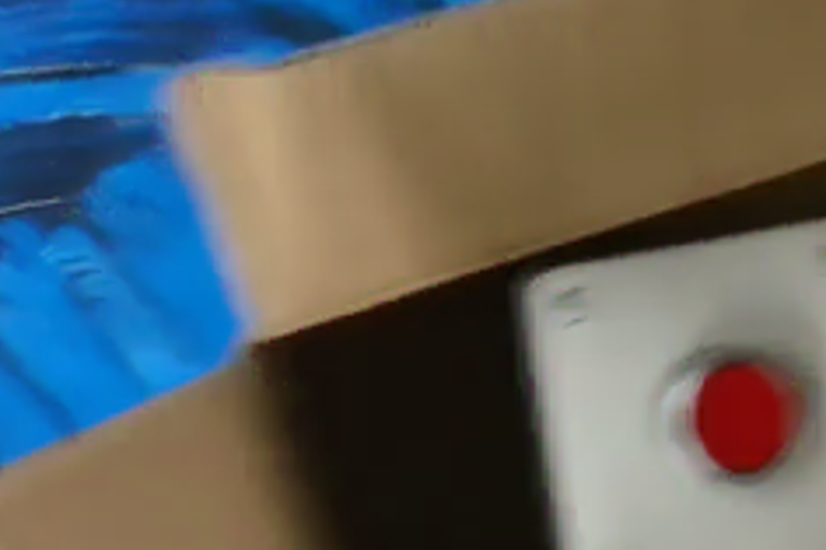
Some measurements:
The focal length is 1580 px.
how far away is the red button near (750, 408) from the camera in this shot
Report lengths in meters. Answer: About 0.334m.
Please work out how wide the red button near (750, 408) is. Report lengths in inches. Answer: Maybe 0.9in.
